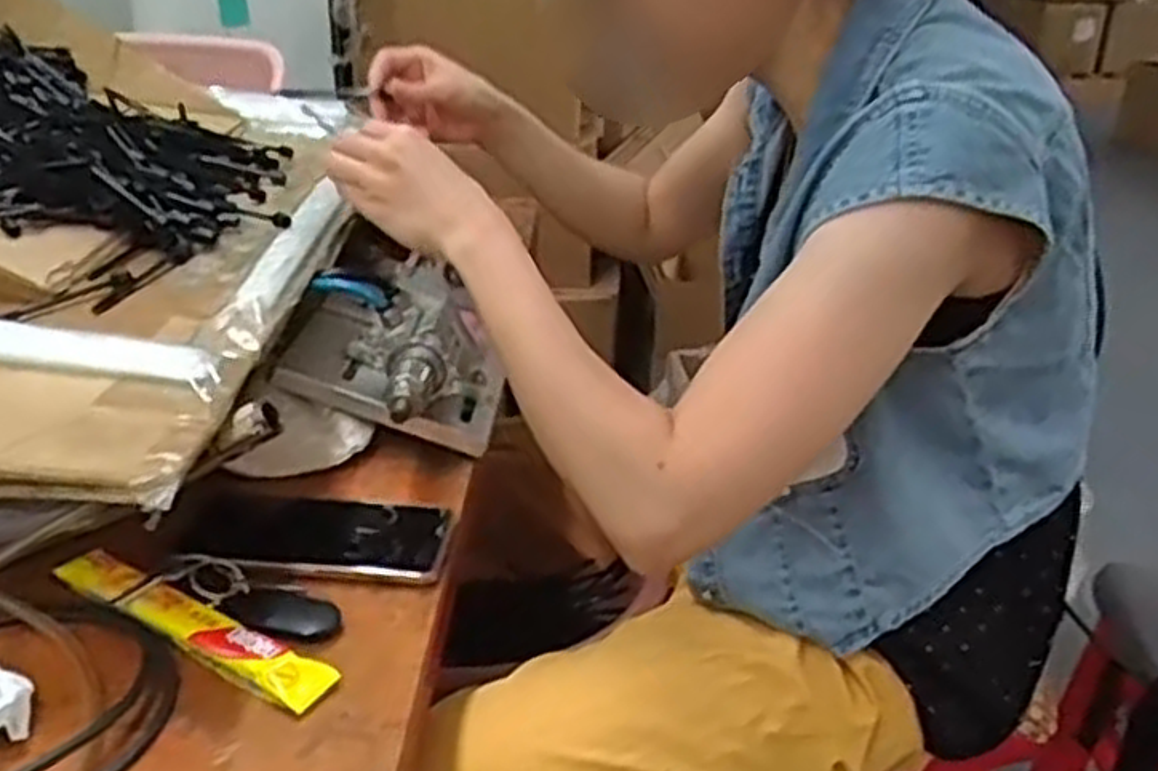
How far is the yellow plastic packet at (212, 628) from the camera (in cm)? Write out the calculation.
Opposite edges: (62, 564), (325, 696)
Physical span ~ 16.2 cm
Apparent span = sqrt((325 - 62)**2 + (696 - 564)**2) = 294 px
Focal length ~ 1090 px
Depth = focal length * physical span / apparent span = 1090 * 16.2 / 294 = 60.1 cm
